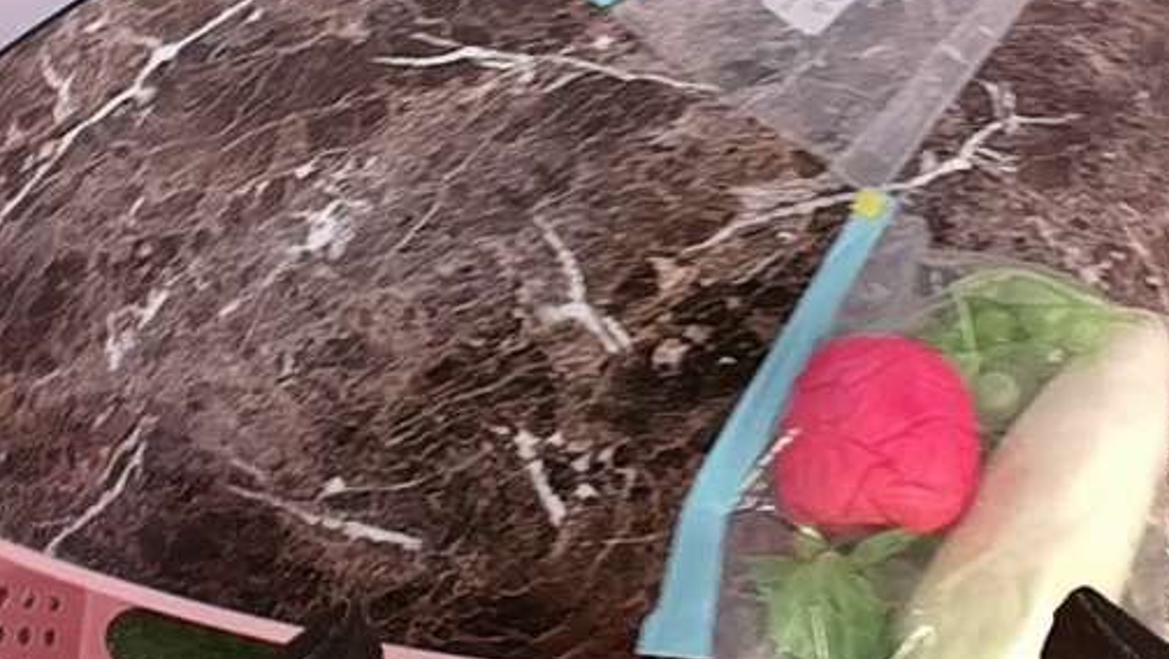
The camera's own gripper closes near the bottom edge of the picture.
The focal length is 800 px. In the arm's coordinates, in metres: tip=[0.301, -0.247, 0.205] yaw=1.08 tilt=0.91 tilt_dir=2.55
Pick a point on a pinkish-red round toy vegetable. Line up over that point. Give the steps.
Pinkish-red round toy vegetable: pixel (882, 453)
Spot straight below the gripper: (667, 638)
Error right in the picture: about 0.064 m
Error up in the picture: about 0.050 m
Picture right, in the arm's axes = (cos(yaw), sin(yaw)) = (cos(1.08), sin(1.08)) = (0.471, 0.882)
Picture up, in the arm's axes = (-sin(yaw), cos(yaw)) = (-0.882, 0.471)
Move = error right * picture right + error up * picture up = 0.064 * (0.471, 0.882) + 0.050 * (-0.882, 0.471) = (-0.014, 0.080) m
Target = tip + move = (0.301, -0.247) + (-0.014, 0.080) = (0.287, -0.167) m
Length of the move = sqrt((-0.014)^2 + 0.080^2) = 0.081 m
Already lined up (within 0.02 m)? 0.081 >= 0.02, so no
